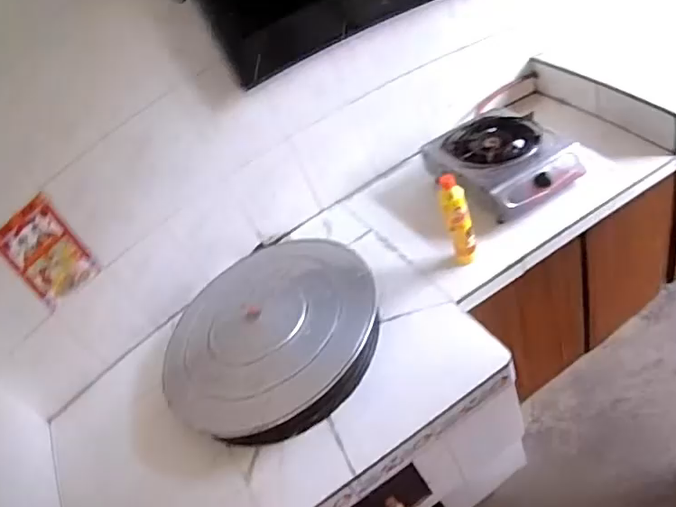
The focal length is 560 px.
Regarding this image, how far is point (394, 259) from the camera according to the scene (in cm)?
142.9

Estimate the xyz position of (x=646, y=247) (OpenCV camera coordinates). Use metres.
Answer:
(0.939, -0.057, 1.541)

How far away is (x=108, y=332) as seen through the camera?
62.70 inches

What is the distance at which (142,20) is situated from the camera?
3.839 ft

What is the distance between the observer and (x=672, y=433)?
134.9 cm

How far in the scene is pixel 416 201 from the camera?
1598 millimetres

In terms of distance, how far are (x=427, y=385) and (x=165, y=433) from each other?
0.619m

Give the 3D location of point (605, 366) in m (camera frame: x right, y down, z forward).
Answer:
(0.857, 0.341, 1.620)

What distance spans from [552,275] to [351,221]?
58.4 centimetres

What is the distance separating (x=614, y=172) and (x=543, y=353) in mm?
619

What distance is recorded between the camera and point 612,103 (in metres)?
1.448

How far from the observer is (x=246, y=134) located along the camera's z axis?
141.6 centimetres

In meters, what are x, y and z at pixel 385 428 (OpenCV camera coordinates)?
(0.090, 0.342, 1.050)

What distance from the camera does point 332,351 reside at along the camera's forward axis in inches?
45.30

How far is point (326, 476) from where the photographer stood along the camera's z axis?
102.7cm
